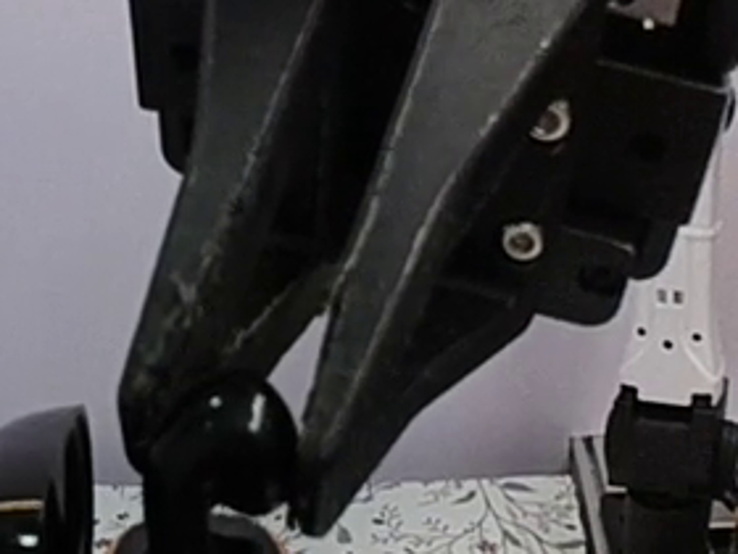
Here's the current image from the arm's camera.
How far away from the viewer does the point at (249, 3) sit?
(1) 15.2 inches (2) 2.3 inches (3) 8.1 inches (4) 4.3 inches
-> 4
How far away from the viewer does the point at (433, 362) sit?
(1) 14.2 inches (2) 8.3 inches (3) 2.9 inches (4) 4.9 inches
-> 4
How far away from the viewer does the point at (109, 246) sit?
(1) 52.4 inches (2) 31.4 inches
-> 2
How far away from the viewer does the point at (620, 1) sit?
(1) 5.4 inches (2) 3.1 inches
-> 1
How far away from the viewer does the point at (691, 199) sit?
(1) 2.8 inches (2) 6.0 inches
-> 2
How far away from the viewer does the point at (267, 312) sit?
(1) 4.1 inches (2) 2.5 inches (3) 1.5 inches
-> 1
